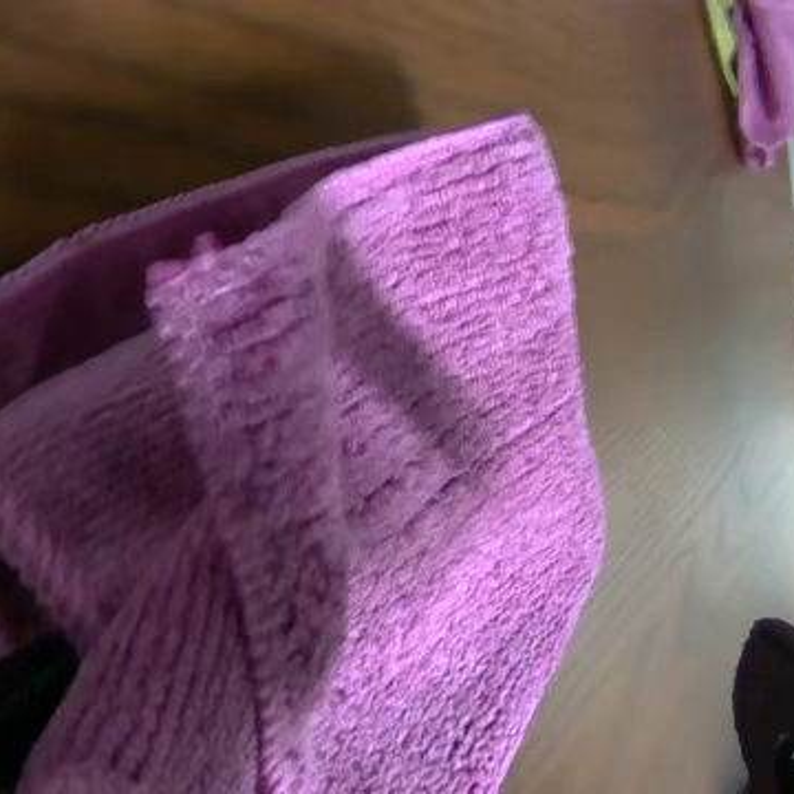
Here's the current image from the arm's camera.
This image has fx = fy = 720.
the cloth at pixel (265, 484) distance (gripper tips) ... 3.1 centimeters
